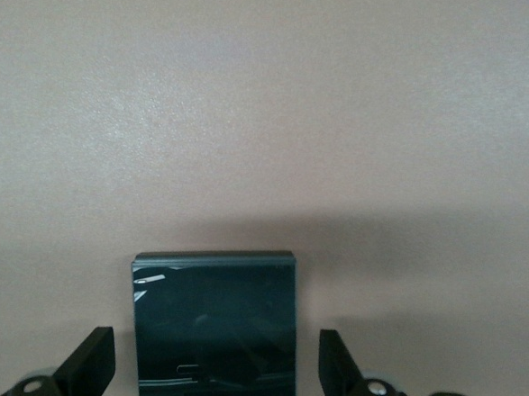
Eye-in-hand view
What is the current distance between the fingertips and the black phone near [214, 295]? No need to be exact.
25 mm.
